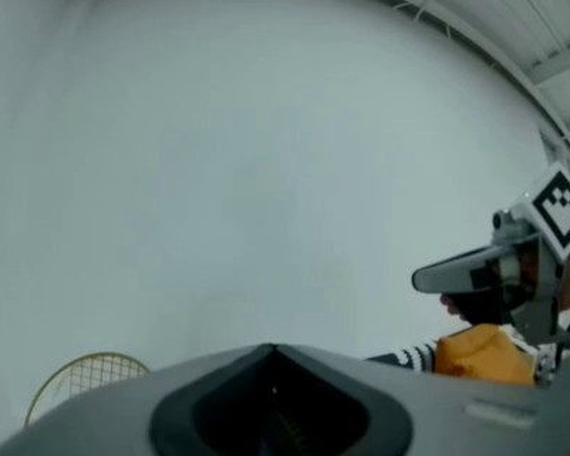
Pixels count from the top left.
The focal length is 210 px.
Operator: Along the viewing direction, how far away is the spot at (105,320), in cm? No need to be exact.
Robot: 61 cm.
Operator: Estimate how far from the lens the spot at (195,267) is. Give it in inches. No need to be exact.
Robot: 29 in.
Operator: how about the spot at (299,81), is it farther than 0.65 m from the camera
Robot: Yes.
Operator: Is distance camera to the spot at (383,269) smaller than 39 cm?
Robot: No.
